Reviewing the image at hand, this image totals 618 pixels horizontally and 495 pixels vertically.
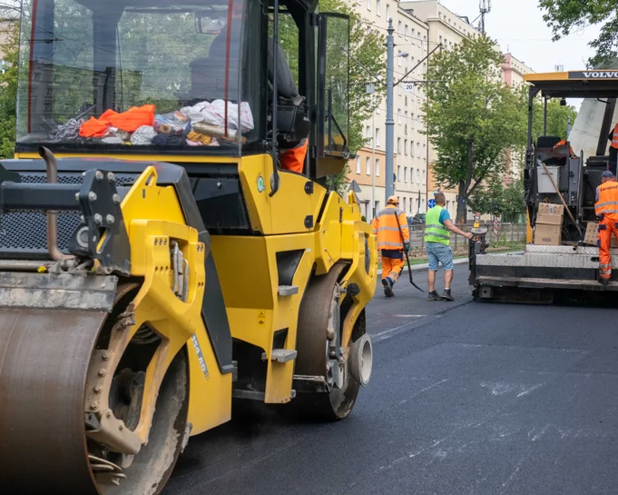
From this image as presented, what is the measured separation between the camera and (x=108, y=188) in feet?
12.6

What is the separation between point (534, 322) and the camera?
40.8 feet

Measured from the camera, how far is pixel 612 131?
16042 millimetres

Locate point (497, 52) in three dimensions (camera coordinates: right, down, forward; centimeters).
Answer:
(885, -915, 4947)

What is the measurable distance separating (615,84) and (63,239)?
12.5 meters

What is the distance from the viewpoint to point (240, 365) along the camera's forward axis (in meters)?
5.51

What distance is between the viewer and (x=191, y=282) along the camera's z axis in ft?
14.5

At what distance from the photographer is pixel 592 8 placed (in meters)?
23.0

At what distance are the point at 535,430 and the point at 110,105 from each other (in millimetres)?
3206

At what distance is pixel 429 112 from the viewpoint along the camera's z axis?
4958 centimetres

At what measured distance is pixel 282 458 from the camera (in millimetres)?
5553

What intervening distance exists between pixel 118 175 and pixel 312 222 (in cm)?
167

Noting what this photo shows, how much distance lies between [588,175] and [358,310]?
9.80m

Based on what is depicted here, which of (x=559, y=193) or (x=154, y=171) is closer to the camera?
(x=154, y=171)

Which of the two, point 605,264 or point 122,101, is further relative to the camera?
point 605,264

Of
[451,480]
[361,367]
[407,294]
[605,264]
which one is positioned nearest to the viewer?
[451,480]

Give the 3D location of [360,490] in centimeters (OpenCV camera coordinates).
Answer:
(24, 114, 496)

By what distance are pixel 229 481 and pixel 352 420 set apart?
1764mm

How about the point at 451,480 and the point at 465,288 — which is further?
the point at 465,288

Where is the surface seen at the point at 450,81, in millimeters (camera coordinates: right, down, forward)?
(6585, -7722, 49090)

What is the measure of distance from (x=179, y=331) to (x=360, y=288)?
8.37ft

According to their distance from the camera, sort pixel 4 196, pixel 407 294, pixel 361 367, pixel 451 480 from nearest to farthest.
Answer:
pixel 4 196 → pixel 451 480 → pixel 361 367 → pixel 407 294

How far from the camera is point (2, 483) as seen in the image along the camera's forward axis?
12.9 feet
